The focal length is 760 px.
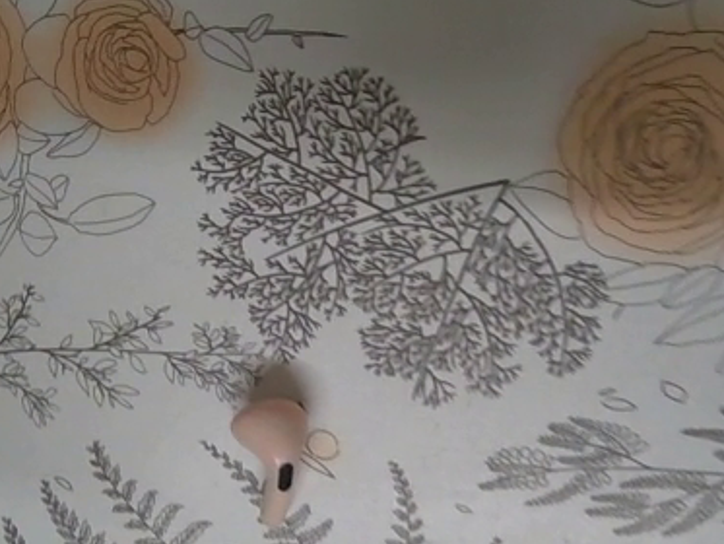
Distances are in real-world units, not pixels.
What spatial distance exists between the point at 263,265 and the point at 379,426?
4.3 cm

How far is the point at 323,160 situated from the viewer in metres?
0.151

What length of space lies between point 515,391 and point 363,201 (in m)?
0.049

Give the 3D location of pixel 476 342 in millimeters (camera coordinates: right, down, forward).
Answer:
(23, 14, 155)

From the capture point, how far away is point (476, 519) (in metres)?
0.164

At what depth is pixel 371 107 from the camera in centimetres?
14.8

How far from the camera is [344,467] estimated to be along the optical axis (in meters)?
0.166

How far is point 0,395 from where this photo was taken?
176 mm

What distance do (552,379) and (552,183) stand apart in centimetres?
3.9

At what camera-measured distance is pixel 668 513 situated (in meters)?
0.157

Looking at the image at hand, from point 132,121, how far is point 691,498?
137 mm

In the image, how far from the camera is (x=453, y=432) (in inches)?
6.31

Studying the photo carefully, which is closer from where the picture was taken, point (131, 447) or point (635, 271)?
point (635, 271)

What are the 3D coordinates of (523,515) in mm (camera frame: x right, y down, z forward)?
(35, 52, 162)

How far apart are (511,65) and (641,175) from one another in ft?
0.101

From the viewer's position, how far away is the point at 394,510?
0.547ft

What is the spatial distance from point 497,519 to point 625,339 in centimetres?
4.8

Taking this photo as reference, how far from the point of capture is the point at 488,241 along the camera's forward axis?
15.0 cm

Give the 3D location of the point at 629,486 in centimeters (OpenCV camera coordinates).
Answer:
(5.5, 4.4, 15.7)

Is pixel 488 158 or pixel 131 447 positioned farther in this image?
pixel 131 447
